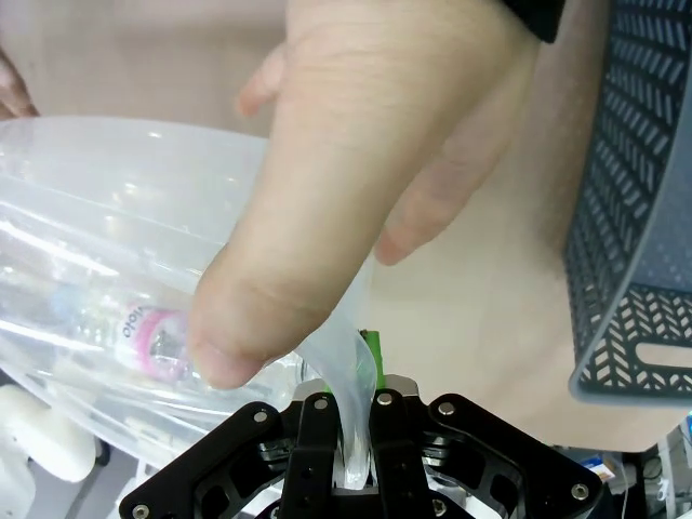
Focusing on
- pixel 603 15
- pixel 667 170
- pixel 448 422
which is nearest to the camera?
pixel 448 422

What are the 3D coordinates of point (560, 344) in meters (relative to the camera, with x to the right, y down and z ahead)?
(0.212, 0.076, 0.346)

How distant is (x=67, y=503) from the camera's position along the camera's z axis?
2.01 meters

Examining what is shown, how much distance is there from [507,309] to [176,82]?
34.9 centimetres

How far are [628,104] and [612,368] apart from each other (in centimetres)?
16.6

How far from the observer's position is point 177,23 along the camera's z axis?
0.24 m

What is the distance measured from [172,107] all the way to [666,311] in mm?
456

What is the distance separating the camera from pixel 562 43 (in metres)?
0.19

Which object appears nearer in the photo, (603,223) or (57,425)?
(603,223)

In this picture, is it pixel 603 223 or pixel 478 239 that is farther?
pixel 478 239

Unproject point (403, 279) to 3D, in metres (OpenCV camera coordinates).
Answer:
(0.051, 0.011, 0.347)

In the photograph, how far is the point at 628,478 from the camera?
1801 millimetres

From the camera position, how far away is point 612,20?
0.17 m

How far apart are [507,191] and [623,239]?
116 millimetres

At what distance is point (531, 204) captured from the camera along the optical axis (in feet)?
0.89

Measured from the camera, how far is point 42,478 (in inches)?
78.56

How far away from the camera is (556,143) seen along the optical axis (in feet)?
0.78
